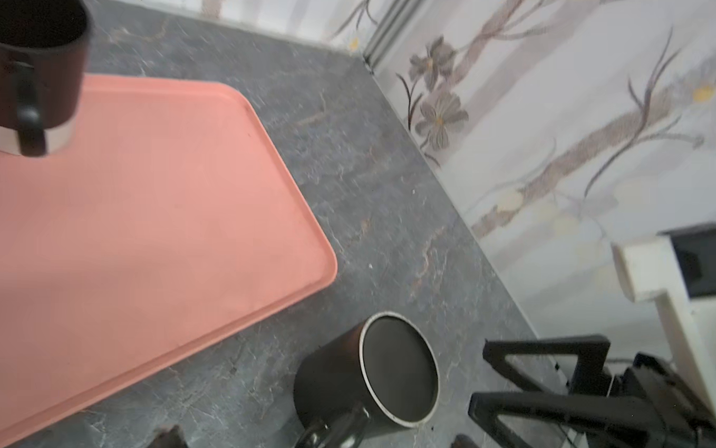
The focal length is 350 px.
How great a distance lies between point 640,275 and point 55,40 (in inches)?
16.19

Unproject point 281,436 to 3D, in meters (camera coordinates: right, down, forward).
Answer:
(-0.063, 0.163, 0.273)

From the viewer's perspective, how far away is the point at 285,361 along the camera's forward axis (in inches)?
12.17

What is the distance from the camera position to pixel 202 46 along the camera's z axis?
0.462 metres

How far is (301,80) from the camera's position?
57.1 centimetres

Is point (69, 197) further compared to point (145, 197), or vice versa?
point (145, 197)

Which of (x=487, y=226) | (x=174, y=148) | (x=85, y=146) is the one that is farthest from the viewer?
(x=487, y=226)

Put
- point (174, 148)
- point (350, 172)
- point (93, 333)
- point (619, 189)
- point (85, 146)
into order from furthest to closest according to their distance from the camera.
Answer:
1. point (619, 189)
2. point (350, 172)
3. point (174, 148)
4. point (85, 146)
5. point (93, 333)

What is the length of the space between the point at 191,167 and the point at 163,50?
169 mm

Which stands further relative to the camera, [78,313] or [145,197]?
[145,197]

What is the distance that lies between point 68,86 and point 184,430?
0.803 feet

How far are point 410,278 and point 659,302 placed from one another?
0.293 meters

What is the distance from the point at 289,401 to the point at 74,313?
0.584 feet

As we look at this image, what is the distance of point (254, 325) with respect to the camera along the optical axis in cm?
30.8

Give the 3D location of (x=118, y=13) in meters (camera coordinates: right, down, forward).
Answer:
(-0.284, -0.231, 0.399)

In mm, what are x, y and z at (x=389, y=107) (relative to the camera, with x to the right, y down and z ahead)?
(56, -209, 719)

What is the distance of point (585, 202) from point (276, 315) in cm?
54.9

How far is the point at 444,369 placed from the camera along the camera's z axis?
0.433 metres

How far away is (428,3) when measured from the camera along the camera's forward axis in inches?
29.31

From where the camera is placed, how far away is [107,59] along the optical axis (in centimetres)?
35.5

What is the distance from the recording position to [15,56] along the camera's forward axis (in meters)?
0.191

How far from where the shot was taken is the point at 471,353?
482mm

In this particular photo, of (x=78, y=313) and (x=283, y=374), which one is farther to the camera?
(x=283, y=374)
